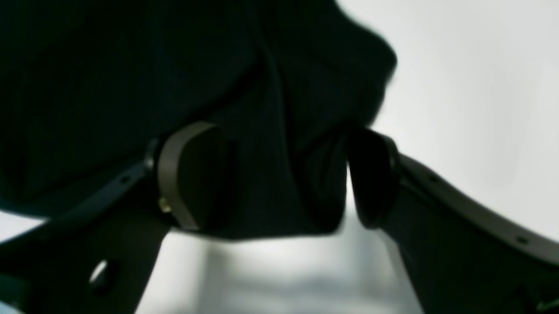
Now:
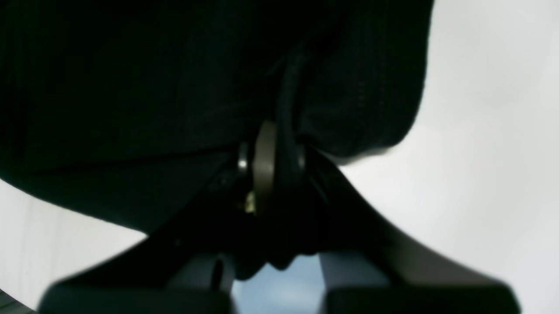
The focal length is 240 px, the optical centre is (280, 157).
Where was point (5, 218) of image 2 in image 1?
out of view
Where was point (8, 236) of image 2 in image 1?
out of view
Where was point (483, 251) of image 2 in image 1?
out of view
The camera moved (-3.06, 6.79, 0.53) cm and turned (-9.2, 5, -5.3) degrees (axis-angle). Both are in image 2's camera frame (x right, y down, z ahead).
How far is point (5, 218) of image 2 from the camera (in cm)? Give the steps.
Match in image 1: out of view, so can't triangulate
Estimated depth ≈ 17.5 cm
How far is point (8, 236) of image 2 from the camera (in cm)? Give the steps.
Match in image 1: out of view, so can't triangulate
Estimated depth ≈ 17.6 cm
